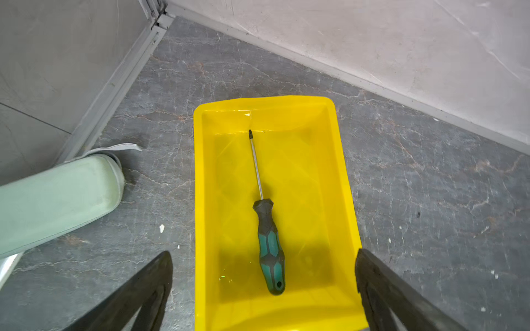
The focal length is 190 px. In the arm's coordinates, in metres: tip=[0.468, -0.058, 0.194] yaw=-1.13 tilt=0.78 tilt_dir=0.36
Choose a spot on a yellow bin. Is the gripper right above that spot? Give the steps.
Yellow bin: at (293, 124)
Spot straight below the gripper: (253, 239)
Error right in the image ≈ 0.060 m
Error up in the image ≈ 0.154 m
Image right, in the arm's axes = (cos(yaw), sin(yaw)) = (cos(-1.13), sin(-1.13)) = (0.427, -0.904)
Image up, in the arm's axes = (-sin(yaw), cos(yaw)) = (0.904, 0.427)
Move = error right × image right + error up × image up = 0.060 × (0.427, -0.904) + 0.154 × (0.904, 0.427) = (0.165, 0.012) m
New position = tip + move = (0.468, -0.058) + (0.165, 0.012) = (0.633, -0.046) m
Length of the move = √(0.165² + 0.012²) = 0.165 m
Lined up (within 0.02 m)? 0.165 ≥ 0.02, so no
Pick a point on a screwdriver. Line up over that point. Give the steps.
Screwdriver: at (271, 252)
Spot straight below the gripper: (253, 239)
Error right in the image ≈ 0.021 m
Error up in the image ≈ -0.011 m
Image right, in the arm's axes = (cos(yaw), sin(yaw)) = (cos(-1.13), sin(-1.13)) = (0.427, -0.904)
Image up, in the arm's axes = (-sin(yaw), cos(yaw)) = (0.904, 0.427)
Move = error right × image right + error up × image up = 0.021 × (0.427, -0.904) + (-0.011) × (0.904, 0.427) = (-0.001, -0.024) m
New position = tip + move = (0.468, -0.058) + (-0.001, -0.024) = (0.467, -0.082) m
Length of the move = √((-0.001)² + (-0.024)²) = 0.024 m
Already lined up (within 0.02 m)? 0.024 ≥ 0.02, so no
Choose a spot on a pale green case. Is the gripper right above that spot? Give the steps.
Pale green case: at (54, 201)
Spot straight below the gripper: (253, 239)
Error right in the image ≈ -0.239 m
Error up in the image ≈ 0.046 m
Image right, in the arm's axes = (cos(yaw), sin(yaw)) = (cos(-1.13), sin(-1.13)) = (0.427, -0.904)
Image up, in the arm's axes = (-sin(yaw), cos(yaw)) = (0.904, 0.427)
Move = error right × image right + error up × image up = -0.239 × (0.427, -0.904) + 0.046 × (0.904, 0.427) = (-0.060, 0.236) m
New position = tip + move = (0.468, -0.058) + (-0.060, 0.236) = (0.408, 0.178) m
Length of the move = √((-0.060)² + 0.236²) = 0.244 m
Lined up (within 0.02 m)? 0.244 ≥ 0.02, so no
